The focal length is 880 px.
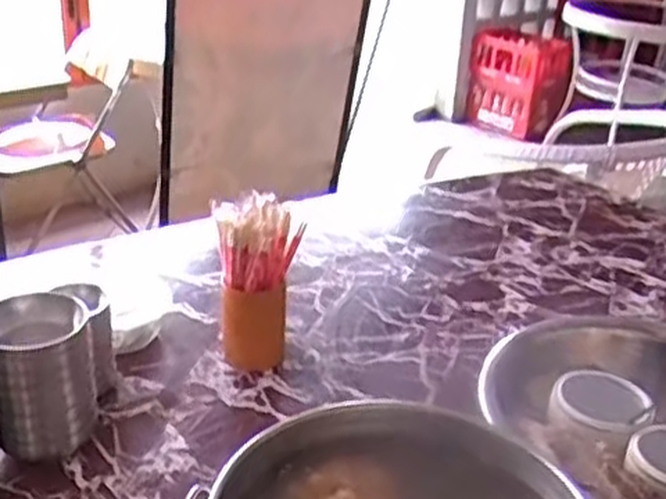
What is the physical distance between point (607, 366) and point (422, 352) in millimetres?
294

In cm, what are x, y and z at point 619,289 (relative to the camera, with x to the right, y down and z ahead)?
(48.2, 6.7, 148.2)

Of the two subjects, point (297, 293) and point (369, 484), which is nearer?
point (369, 484)

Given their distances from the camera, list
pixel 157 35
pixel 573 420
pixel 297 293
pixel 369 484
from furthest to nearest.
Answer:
1. pixel 157 35
2. pixel 297 293
3. pixel 573 420
4. pixel 369 484

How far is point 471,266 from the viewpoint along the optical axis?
1492 millimetres

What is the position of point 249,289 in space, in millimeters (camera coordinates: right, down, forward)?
(-107, 50, 1115)

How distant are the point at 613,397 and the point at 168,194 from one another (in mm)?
2019

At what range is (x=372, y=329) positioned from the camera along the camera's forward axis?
1304 millimetres

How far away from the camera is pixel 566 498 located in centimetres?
88.2

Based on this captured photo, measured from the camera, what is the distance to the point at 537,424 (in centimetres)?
111.9

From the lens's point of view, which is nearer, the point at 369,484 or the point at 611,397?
the point at 369,484

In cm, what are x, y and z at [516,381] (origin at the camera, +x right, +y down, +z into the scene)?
(24.0, 17.3, 115.0)

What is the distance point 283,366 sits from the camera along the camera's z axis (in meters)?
1.17

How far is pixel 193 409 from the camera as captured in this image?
43.50 inches

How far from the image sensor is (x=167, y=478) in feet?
3.24

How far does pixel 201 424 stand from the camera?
109.3cm

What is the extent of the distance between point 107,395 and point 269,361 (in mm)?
215

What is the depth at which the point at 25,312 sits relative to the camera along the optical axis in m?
0.96

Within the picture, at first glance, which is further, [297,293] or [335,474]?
[297,293]

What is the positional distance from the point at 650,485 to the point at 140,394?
634 mm

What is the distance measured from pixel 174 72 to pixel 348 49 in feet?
1.80

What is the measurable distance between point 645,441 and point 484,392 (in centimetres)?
21.0

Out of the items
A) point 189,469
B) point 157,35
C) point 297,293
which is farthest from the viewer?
point 157,35
